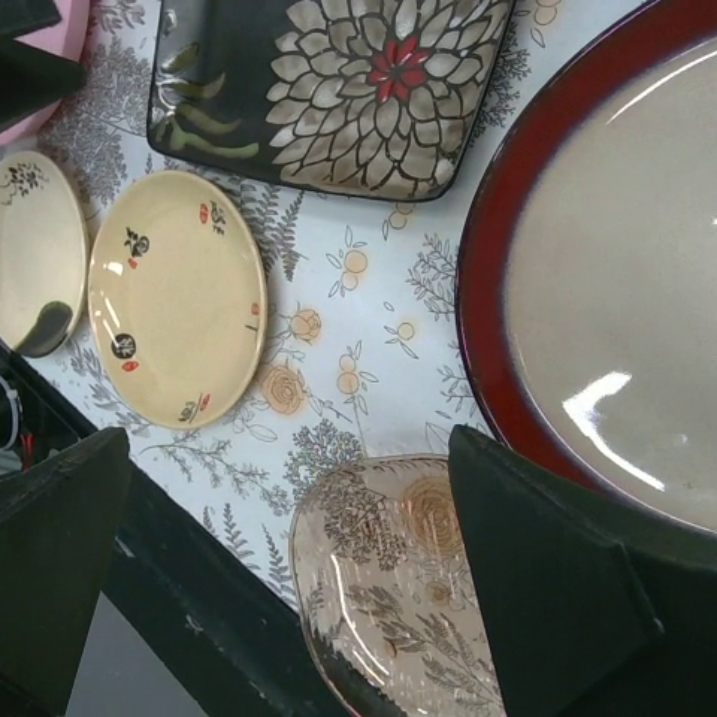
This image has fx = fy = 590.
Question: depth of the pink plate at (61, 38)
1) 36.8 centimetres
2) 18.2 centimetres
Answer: 1

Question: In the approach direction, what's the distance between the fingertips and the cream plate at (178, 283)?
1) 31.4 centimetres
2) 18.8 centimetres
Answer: 2

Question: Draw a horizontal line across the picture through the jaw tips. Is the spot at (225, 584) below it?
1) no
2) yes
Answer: 2

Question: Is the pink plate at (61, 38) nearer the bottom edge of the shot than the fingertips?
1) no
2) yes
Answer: 1

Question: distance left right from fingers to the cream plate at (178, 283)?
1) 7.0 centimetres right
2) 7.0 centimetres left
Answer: 2

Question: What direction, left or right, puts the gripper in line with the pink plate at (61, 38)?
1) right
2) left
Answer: 2

